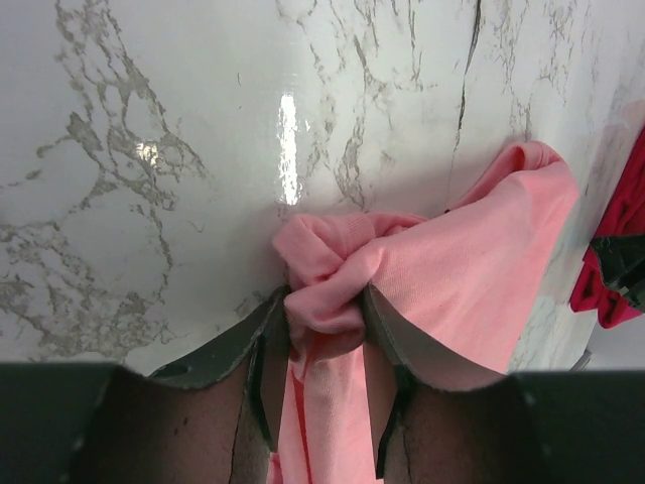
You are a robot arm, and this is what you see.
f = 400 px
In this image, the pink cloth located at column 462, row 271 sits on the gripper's right.
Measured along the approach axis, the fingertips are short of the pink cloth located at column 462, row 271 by 20 mm.
